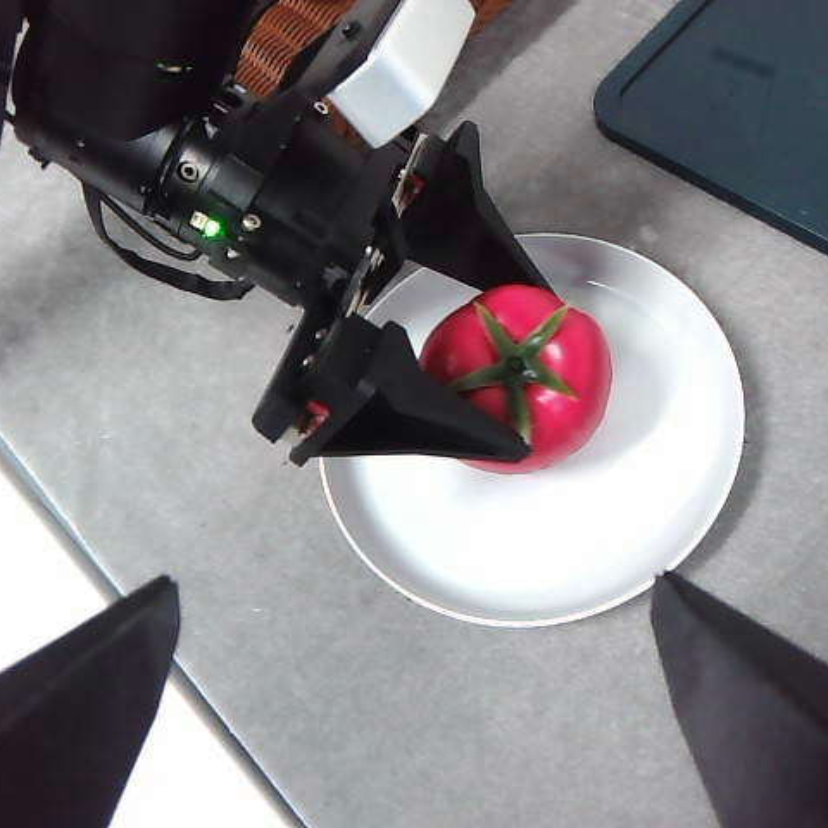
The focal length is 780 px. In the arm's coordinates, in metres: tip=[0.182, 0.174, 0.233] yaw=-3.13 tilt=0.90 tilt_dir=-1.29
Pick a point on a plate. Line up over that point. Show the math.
Plate: pixel (564, 542)
Spot straight below the gripper: (582, 735)
Offset right in the picture ≈ 0.001 m
Offset up in the picture ≈ 0.074 m
Picture right, in the arm's axes = (cos(yaw), sin(yaw)) = (cos(-3.13), sin(-3.13)) = (-1.000, -0.012)
Picture up, in the arm's axes = (-sin(yaw), cos(yaw)) = (0.012, -1.000)
Move = offset right × picture right + offset up × picture up = 0.001 × (-1.000, -0.012) + 0.074 × (0.012, -1.000) = (0.000, -0.074) m
New position = tip + move = (0.182, 0.174) + (0.000, -0.074) = (0.182, 0.100) m
Distance to move = √(0.000² + (-0.074)²) = 0.074 m
Already lined up (within 0.02 m)? 0.074 ≥ 0.02, so no
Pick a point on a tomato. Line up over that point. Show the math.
Tomato: pixel (518, 352)
Spot straight below the gripper: (582, 735)
Offset right in the picture ≈ -0.002 m
Offset up in the picture ≈ 0.122 m
Picture right, in the arm's axes = (cos(yaw), sin(yaw)) = (cos(-3.13), sin(-3.13)) = (-1.000, -0.012)
Picture up, in the arm's axes = (-sin(yaw), cos(yaw)) = (0.012, -1.000)
Move = offset right × picture right + offset up × picture up = -0.002 × (-1.000, -0.012) + 0.122 × (0.012, -1.000) = (0.003, -0.122) m
New position = tip + move = (0.182, 0.174) + (0.003, -0.122) = (0.185, 0.052) m
Distance to move = √(0.003² + (-0.122)²) = 0.122 m
Already lined up (within 0.02 m)? 0.122 ≥ 0.02, so no
